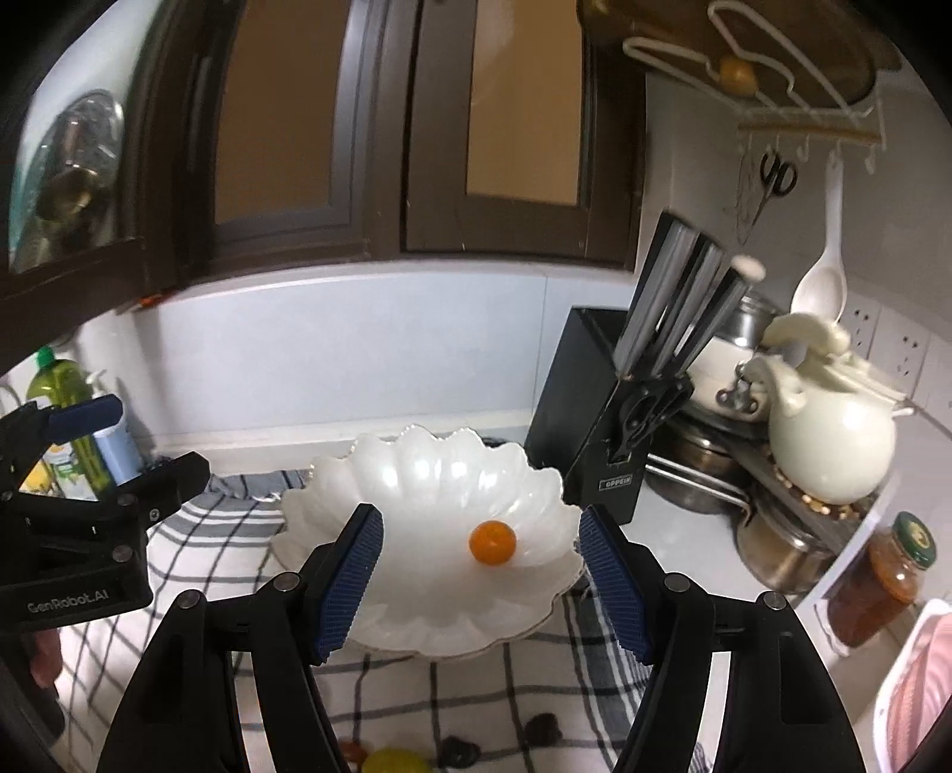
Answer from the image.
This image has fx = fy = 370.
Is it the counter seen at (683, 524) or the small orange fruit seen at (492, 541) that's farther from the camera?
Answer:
the counter
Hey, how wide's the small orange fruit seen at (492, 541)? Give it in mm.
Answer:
46 mm
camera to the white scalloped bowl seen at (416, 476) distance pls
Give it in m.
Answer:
0.419 m
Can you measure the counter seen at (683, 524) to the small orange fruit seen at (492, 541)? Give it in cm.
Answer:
25.5 cm
